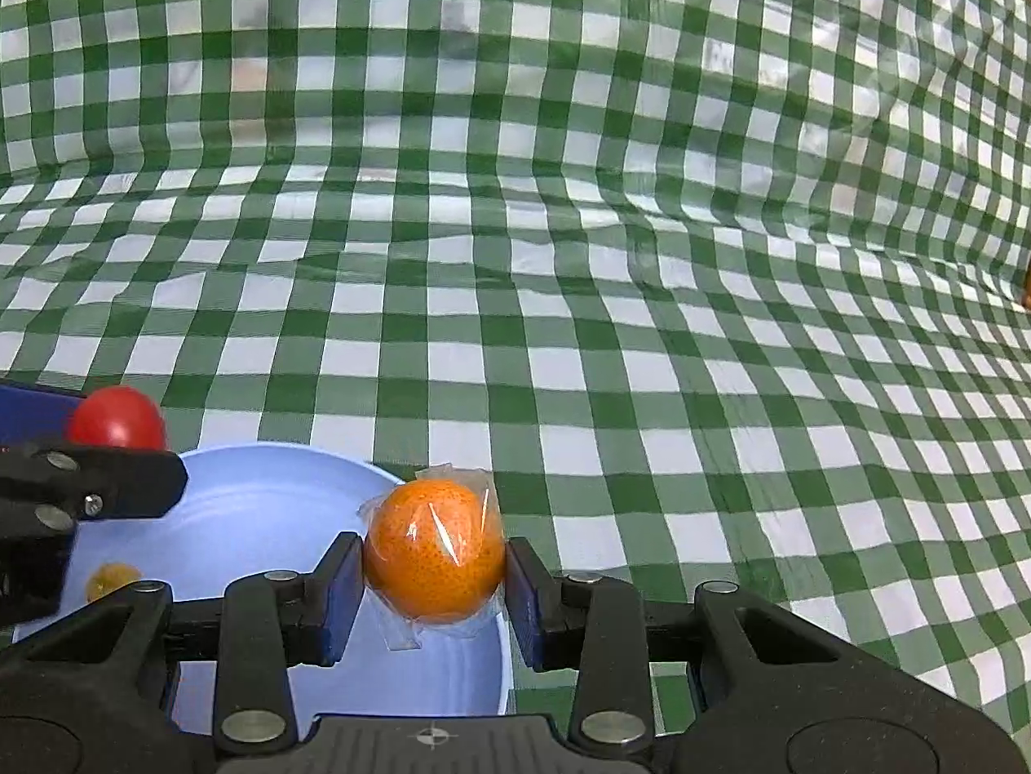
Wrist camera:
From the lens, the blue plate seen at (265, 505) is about 0.272 m away.
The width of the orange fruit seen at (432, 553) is 0.032 m.
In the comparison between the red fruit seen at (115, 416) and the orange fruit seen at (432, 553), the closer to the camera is the orange fruit.
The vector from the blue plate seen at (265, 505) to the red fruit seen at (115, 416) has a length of 0.130 m.
